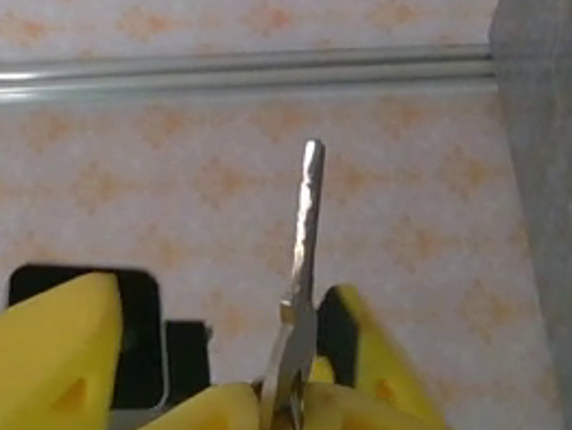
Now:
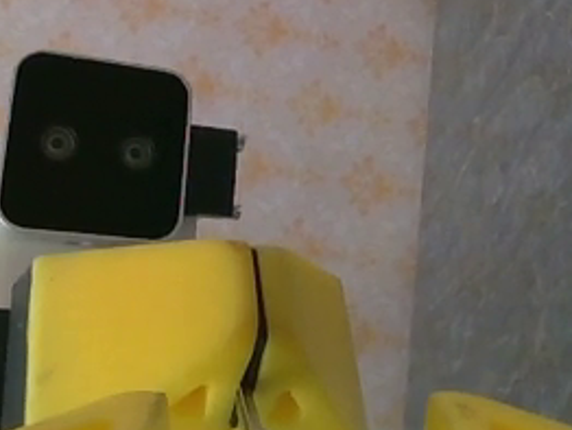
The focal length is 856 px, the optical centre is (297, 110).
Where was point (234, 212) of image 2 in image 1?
moved
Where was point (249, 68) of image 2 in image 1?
[336, 219]
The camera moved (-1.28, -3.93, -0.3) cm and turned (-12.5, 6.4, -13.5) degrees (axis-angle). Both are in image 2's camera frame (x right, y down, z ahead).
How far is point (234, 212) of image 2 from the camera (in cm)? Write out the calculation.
Match in image 1: it moved, so can't triangulate
Estimated depth ≈ 22.2 cm
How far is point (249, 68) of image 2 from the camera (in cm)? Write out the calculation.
Match in image 1: (336, 219)
Lens distortion: small
Corrected for the turn = (336, 219) rotated by (12.5, -6.4, 13.5) degrees = (236, 28)
Disparity in y = 28 - 68 = -40 px
Pixels from centre = 28 - 110 = -82 px
Depth = (focal length · move down - pixels from centre · move ahead) / disparity = (856 · (-3.93) - (-82) · (-0.3)) / (-40) = (-3364.08 - 24.6) / (-40) = -3388.68 / (-40) = 84.7 cm
